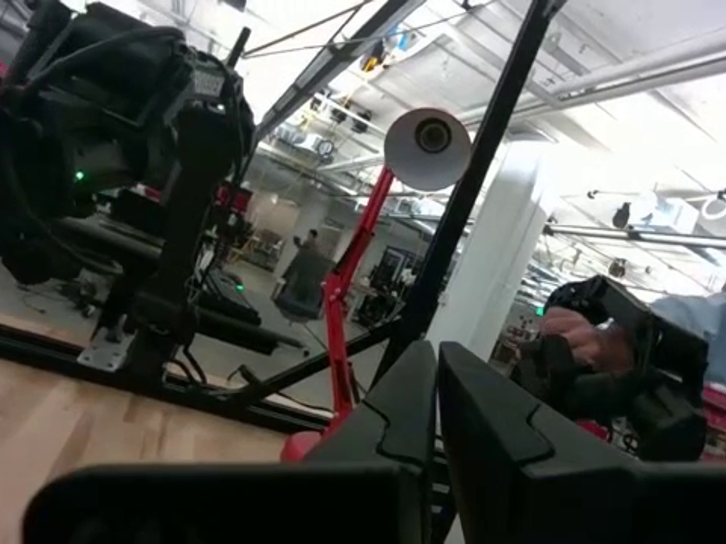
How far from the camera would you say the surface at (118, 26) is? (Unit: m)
0.334m
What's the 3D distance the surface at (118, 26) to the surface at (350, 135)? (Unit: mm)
5520mm
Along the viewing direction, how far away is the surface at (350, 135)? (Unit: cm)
567.2cm
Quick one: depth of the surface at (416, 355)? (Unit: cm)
9.5cm
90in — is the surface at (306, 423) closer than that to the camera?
Yes
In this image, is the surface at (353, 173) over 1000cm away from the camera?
No
